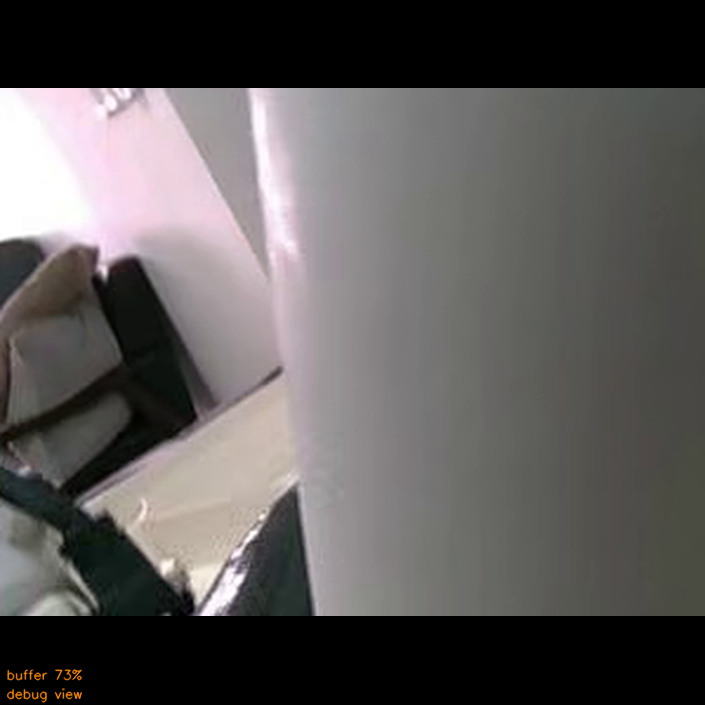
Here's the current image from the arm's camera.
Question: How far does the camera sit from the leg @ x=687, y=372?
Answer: approximately 4.9 cm

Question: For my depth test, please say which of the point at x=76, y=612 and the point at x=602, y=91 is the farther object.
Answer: the point at x=76, y=612

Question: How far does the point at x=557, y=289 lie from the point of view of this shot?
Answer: approximately 4.9 cm

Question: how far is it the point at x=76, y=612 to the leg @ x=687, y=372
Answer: approximately 12.8 cm

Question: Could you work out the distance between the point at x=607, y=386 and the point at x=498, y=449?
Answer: approximately 0.7 cm

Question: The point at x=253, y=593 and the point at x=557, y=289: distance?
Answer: approximately 3.2 cm

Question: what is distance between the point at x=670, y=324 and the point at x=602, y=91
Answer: approximately 1.2 cm

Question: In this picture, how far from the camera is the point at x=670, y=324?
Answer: approximately 4.8 cm

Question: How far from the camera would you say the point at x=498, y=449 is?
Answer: approximately 5.3 cm

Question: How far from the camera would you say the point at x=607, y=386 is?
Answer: approximately 5.0 cm

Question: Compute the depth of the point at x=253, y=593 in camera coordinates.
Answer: approximately 6.7 cm

